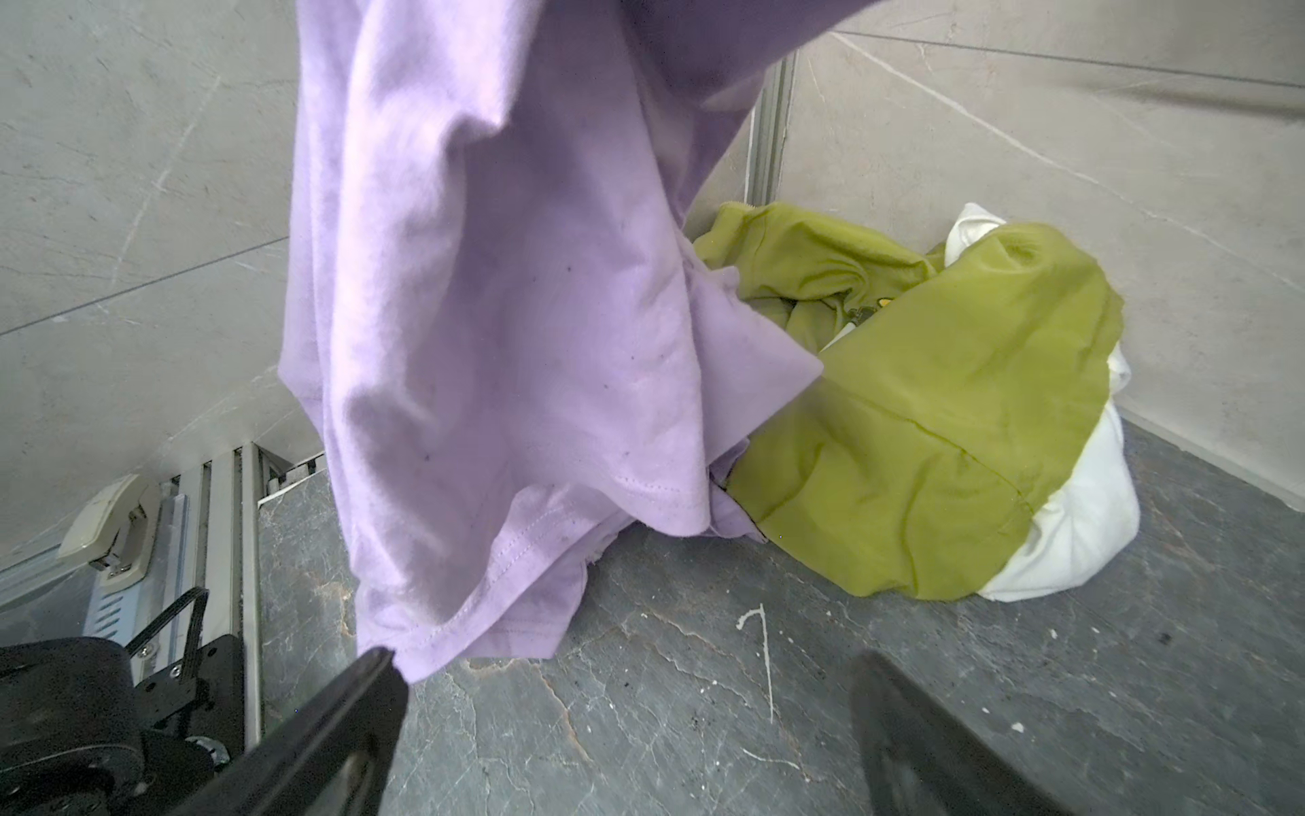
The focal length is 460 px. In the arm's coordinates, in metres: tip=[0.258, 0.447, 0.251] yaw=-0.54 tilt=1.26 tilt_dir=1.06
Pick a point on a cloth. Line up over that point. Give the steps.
Cloth: pixel (899, 477)
Spot straight below the gripper: below the picture
Offset right in the picture ≈ 0.168 m
Offset up in the picture ≈ 0.146 m
Picture right, in the arm's axes = (cos(yaw), sin(yaw)) = (cos(-0.54), sin(-0.54)) = (0.858, -0.514)
Picture up, in the arm's axes = (-sin(yaw), cos(yaw)) = (0.514, 0.858)
Move = offset right · picture right + offset up · picture up = 0.168 · (0.858, -0.514) + 0.146 · (0.514, 0.858) = (0.219, 0.039) m
Goal = tip + move = (0.258, 0.447) + (0.219, 0.039) = (0.477, 0.486) m
Distance to move = √(0.219² + 0.039²) = 0.222 m
Lined up to begin with (within 0.02 m)? 0.222 ≥ 0.02, so no
